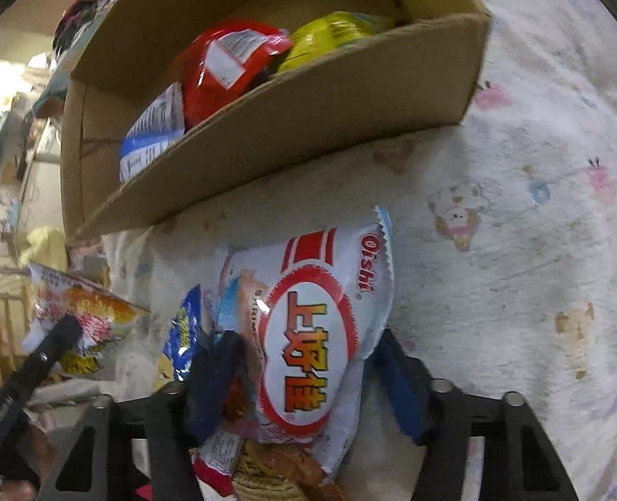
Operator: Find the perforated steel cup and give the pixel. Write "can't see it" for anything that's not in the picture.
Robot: can't see it
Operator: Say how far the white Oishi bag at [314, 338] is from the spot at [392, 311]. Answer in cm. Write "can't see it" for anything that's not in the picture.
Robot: 4.5 cm
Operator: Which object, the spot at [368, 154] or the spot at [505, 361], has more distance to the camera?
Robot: the spot at [368, 154]
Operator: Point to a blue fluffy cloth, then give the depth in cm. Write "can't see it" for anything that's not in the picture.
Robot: can't see it
